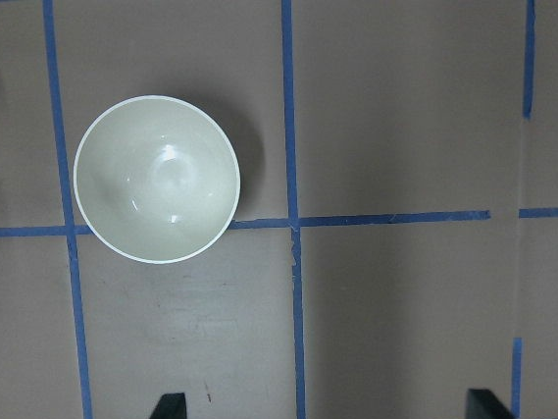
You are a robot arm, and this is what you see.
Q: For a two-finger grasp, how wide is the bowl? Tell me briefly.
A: About 15.0 cm.
